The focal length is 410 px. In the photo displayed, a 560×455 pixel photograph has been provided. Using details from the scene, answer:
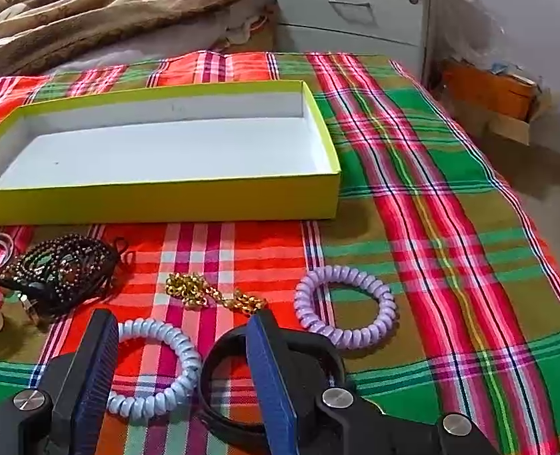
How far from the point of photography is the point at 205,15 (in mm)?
768

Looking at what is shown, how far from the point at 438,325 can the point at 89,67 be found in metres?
0.655

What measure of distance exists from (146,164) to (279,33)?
0.829 meters

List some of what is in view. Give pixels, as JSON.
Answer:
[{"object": "black band", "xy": [236, 391]}]

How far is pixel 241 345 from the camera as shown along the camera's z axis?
0.185m

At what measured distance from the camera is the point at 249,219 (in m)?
0.252

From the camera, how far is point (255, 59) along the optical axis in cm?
46.0

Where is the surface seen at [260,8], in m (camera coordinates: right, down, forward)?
(-0.026, -0.579, 0.986)

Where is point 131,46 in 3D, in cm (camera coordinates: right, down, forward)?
(-25.7, -33.3, 66.0)

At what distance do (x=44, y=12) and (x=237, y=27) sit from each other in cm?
57.0

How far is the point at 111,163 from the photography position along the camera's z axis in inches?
11.73

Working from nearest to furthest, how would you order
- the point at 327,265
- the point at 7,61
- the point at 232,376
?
1. the point at 232,376
2. the point at 327,265
3. the point at 7,61

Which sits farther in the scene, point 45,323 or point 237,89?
point 237,89

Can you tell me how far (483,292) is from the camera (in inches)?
8.61

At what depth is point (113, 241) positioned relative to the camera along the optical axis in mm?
235

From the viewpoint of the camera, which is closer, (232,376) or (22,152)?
(232,376)

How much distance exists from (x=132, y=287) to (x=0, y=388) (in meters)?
0.091

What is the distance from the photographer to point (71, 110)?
337mm
